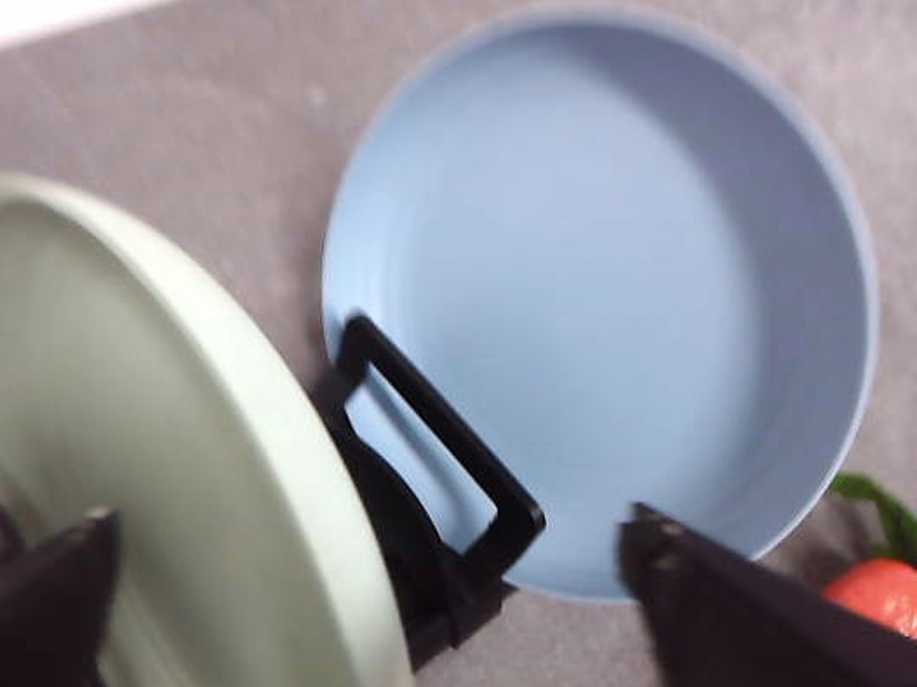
fingertips to the green plate @ <178, 479> under 10 cm? Format: JSON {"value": true}
fingertips to the blue plate @ <622, 287> under 10 cm? Format: JSON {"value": false}
